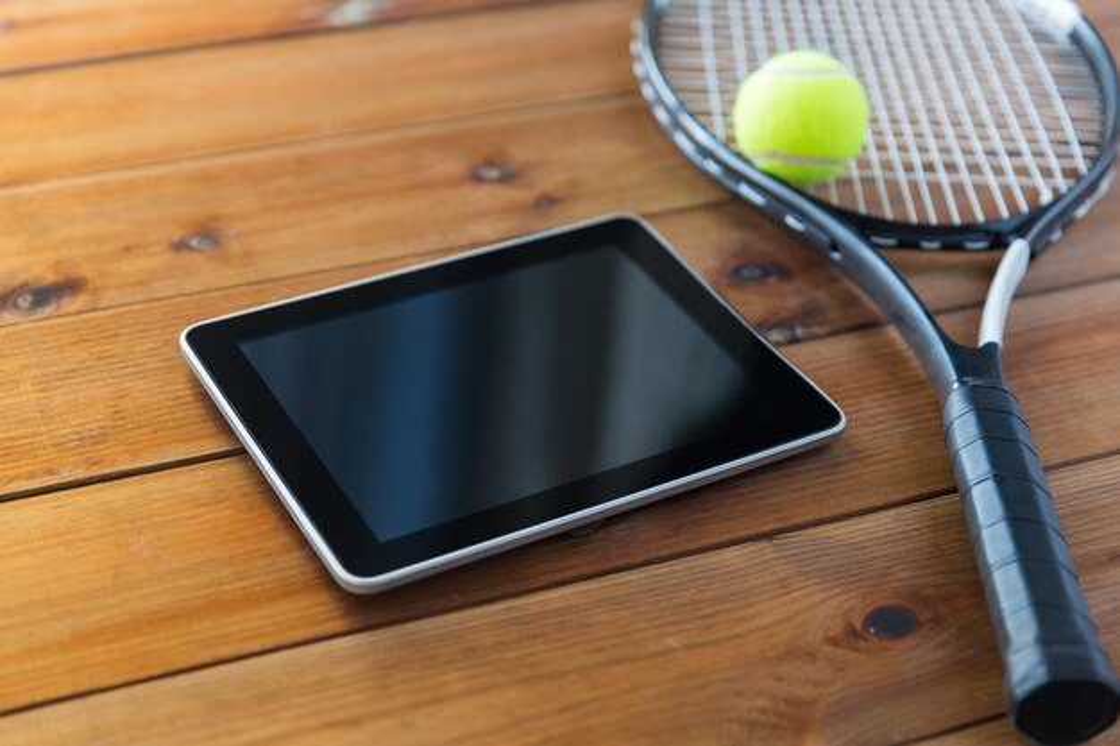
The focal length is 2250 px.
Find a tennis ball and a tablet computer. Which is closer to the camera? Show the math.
Tennis ball: at (802, 117), depth ≈ 105.7 cm
Tablet computer: at (498, 399), depth ≈ 95.3 cm
Depths: 95.3 < 105.7
Closer: tablet computer
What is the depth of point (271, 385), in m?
0.95
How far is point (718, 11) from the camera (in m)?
1.21
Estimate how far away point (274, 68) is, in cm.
119.2
